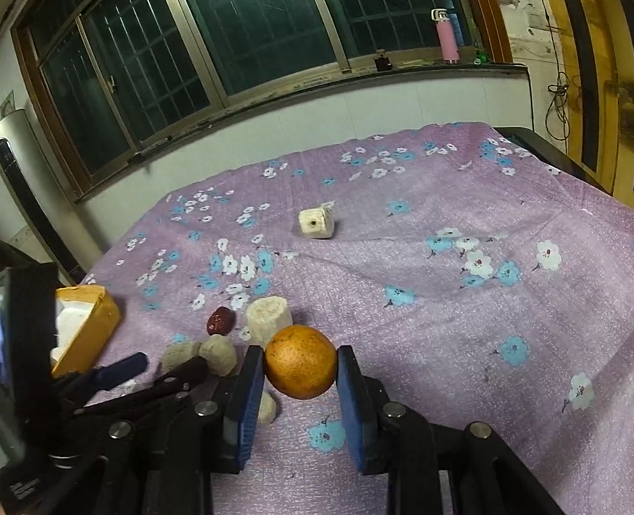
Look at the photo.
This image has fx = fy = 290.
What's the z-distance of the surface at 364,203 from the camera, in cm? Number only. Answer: 33.0
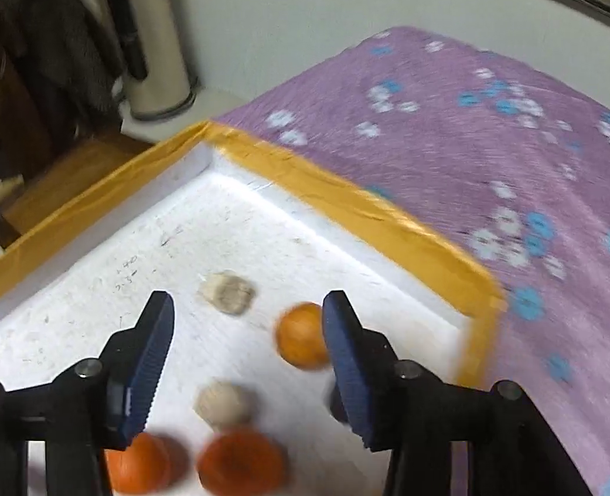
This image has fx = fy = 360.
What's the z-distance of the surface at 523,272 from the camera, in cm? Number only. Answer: 20.7
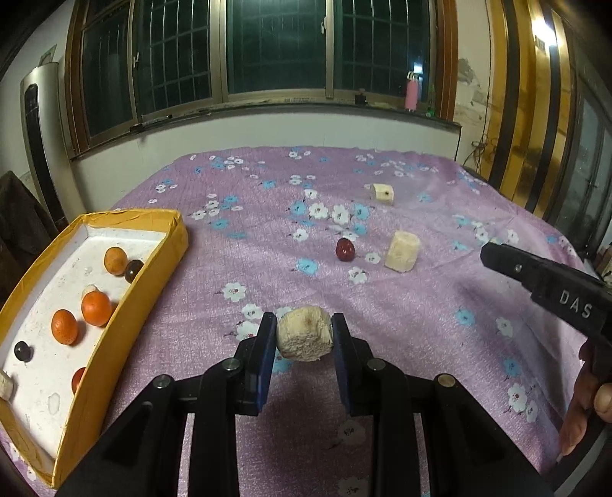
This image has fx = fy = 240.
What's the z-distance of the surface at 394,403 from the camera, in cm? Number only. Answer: 5.6
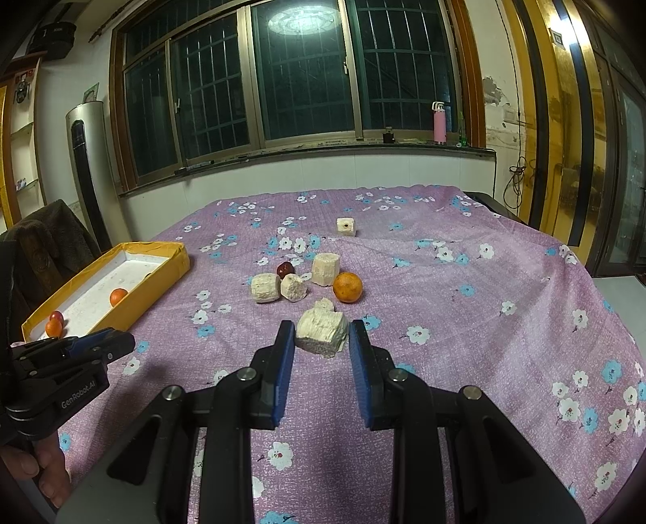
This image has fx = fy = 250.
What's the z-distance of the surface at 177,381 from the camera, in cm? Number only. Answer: 17.9
